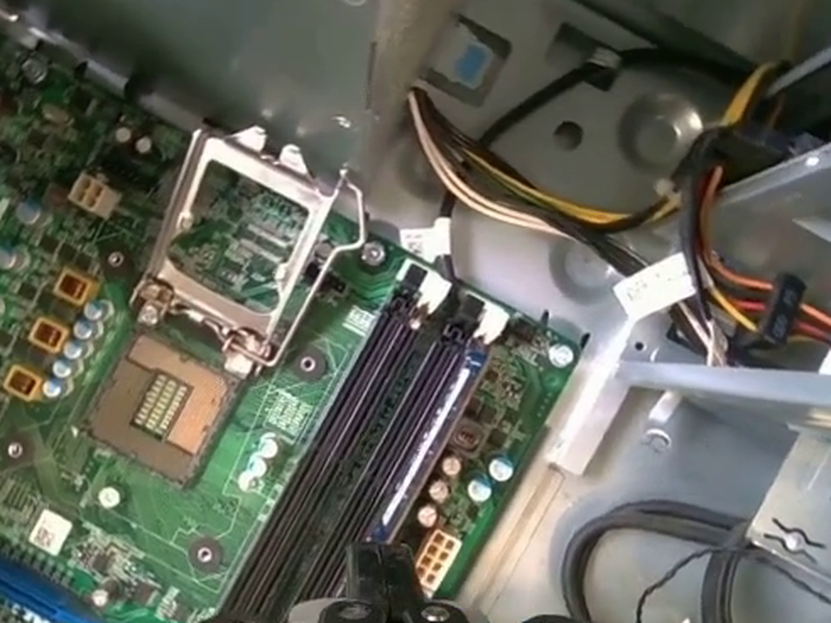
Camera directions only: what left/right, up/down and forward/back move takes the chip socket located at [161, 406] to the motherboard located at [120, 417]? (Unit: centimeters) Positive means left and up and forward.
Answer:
(1.3, -0.4, -0.2)
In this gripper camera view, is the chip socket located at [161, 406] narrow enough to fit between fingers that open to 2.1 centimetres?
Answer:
no
